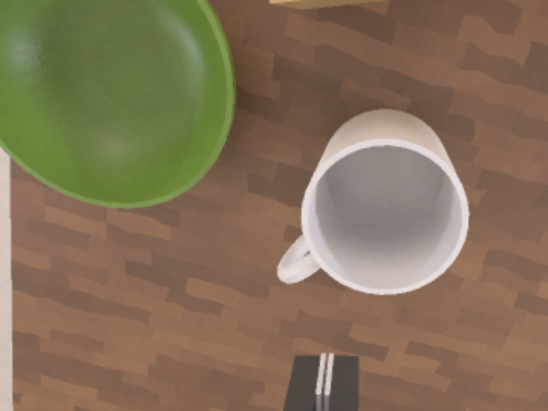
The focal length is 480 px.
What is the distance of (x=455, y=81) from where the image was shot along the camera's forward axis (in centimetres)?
27.4

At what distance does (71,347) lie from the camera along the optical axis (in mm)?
402

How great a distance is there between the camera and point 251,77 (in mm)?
300

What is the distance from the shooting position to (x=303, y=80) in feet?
0.96

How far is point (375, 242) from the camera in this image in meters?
0.29

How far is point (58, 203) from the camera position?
0.36 m

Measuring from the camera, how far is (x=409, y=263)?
10.07 inches

